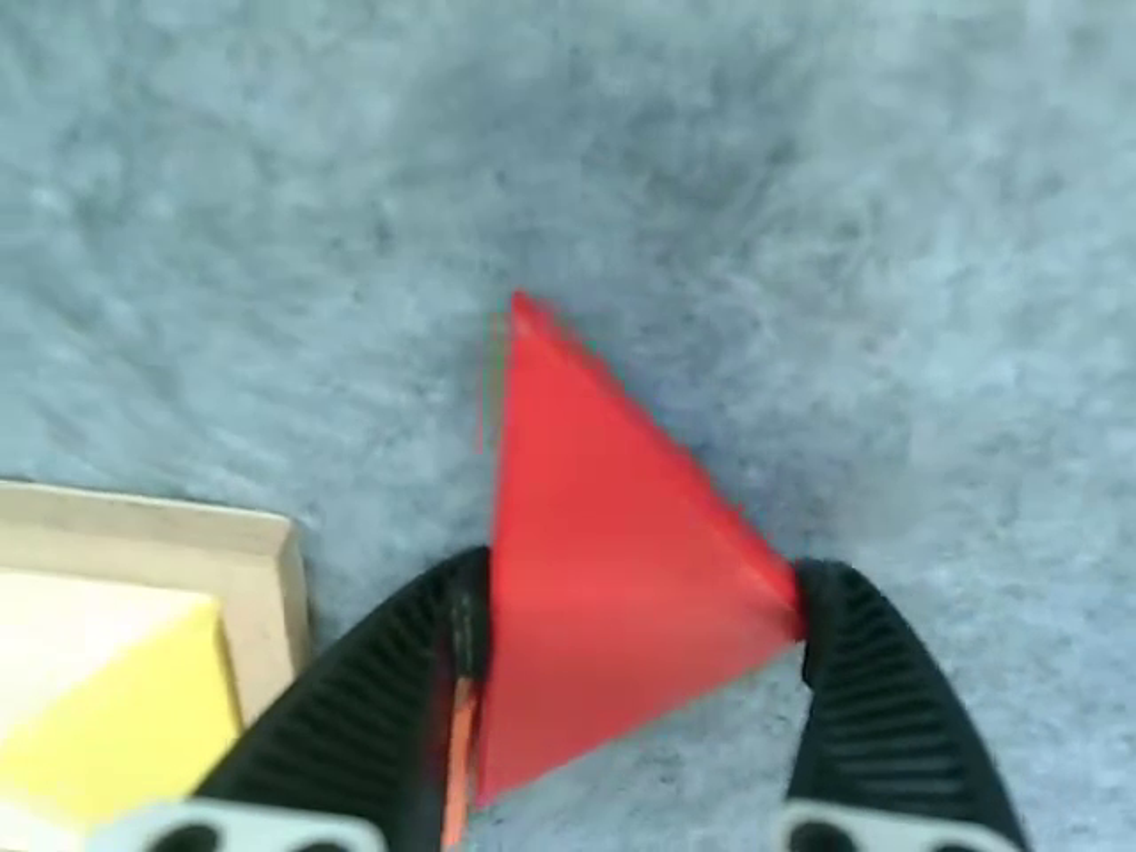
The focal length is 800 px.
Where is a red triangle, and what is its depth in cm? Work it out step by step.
Pixel: (636, 595)
Edge pixels: (495, 548), (790, 570)
Size in pixels = √((790 − 495)² + (570 − 548)²) = 296 px
Real size ≈ 3.9 cm
Distance from the camera = focal length × real size ÷ size in pixels = 800 × 3.9 ÷ 296 = 10.5 cm
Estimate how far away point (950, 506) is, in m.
0.108
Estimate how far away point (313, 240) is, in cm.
9.0
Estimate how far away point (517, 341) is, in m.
0.091
